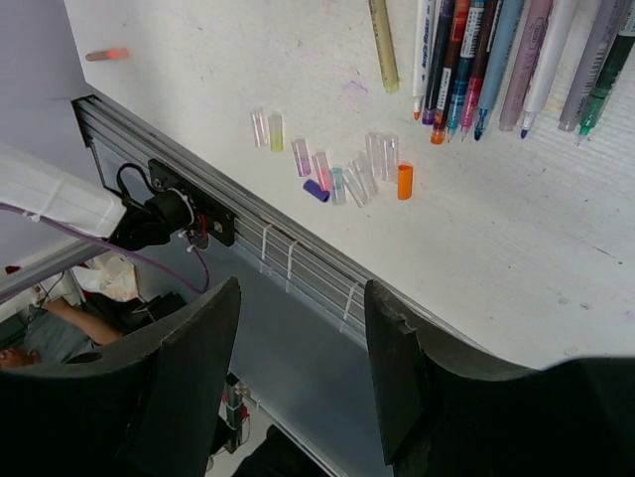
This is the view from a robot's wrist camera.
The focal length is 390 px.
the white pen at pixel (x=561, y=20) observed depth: 8.8 inches
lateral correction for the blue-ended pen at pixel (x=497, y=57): right
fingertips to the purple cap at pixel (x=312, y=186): 11.3 inches
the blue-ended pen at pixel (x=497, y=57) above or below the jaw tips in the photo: above
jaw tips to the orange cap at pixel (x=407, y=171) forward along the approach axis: 7.3 inches
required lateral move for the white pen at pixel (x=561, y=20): right
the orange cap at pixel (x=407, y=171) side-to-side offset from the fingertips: right 3.3 inches
